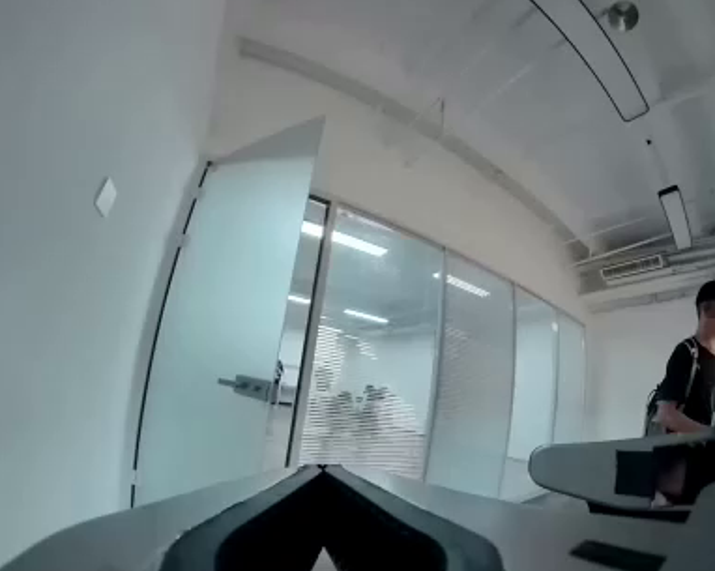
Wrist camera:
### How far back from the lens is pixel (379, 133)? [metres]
Around 2.50 m.

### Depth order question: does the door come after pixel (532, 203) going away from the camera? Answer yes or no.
No.

